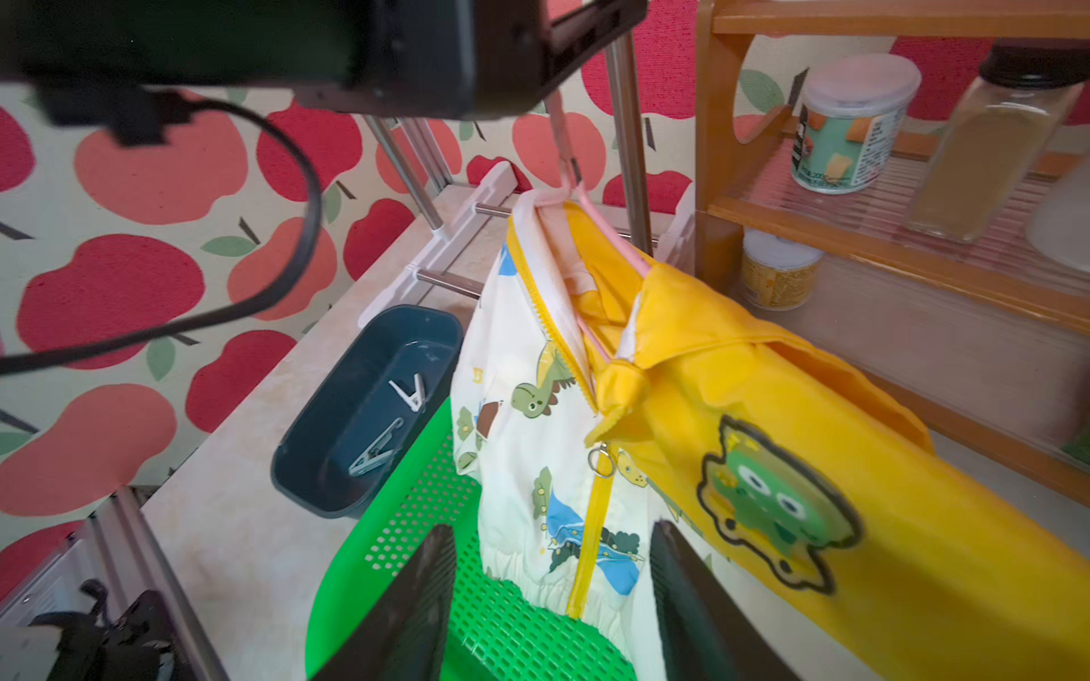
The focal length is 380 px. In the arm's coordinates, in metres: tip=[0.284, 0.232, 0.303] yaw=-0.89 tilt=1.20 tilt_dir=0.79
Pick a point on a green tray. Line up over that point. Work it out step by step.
Green tray: pixel (508, 642)
Spot straight below the gripper: (645, 643)
Offset right in the image ≈ -0.115 m
Offset up in the image ≈ 0.001 m
Image right, in the arm's axes = (cos(yaw), sin(yaw)) = (cos(-0.89), sin(-0.89)) = (0.629, -0.777)
Image up, in the arm's axes = (-sin(yaw), cos(yaw)) = (0.777, 0.629)
Move = offset right × image right + offset up × image up = -0.115 × (0.629, -0.777) + 0.001 × (0.777, 0.629) = (-0.072, 0.090) m
Target = tip + move = (0.284, 0.232) + (-0.072, 0.090) = (0.212, 0.322) m
Length of the move = √((-0.072)² + 0.090²) = 0.115 m
Lined up to begin with (within 0.02 m)? 0.115 ≥ 0.02, so no
